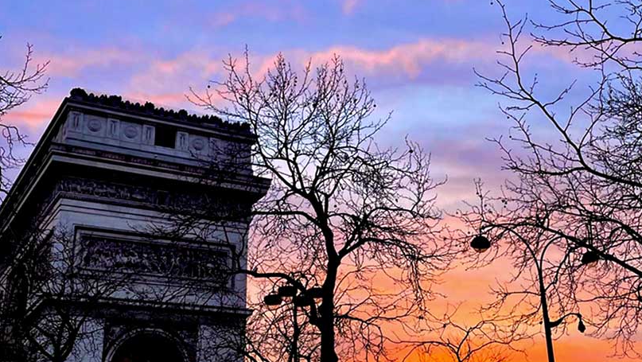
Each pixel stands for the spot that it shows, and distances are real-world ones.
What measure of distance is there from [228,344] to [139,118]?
13.8 metres

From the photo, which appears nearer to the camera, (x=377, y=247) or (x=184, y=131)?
(x=377, y=247)

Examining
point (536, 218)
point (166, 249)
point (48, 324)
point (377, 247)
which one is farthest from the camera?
point (166, 249)

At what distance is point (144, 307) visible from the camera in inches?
1220

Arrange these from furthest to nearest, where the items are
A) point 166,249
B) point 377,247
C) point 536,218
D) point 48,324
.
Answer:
point 166,249 → point 48,324 → point 377,247 → point 536,218

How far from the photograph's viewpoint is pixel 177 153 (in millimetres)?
35842

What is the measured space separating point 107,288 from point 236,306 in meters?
9.73

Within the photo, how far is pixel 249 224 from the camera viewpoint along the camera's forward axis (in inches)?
692

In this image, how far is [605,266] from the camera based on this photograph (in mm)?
14569

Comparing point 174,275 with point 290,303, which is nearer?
point 290,303

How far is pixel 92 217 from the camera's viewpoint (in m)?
33.1

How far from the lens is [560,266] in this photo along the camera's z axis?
545 inches

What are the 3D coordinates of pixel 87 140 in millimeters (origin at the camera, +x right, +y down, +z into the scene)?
(-9501, -1652, 34152)

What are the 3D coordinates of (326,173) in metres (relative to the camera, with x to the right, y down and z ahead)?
(0.11, -0.15, 15.69)

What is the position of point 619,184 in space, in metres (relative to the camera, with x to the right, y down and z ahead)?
(4.61, 0.06, 12.72)

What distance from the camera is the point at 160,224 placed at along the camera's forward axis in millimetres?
33907

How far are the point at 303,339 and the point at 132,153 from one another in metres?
14.7

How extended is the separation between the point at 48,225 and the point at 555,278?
78.7 feet

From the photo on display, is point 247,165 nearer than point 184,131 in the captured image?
Yes

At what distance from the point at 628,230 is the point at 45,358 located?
17.1 m

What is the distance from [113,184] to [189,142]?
162 inches

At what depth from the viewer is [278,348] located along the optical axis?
24.9 metres

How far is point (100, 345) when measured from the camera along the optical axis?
31.4m
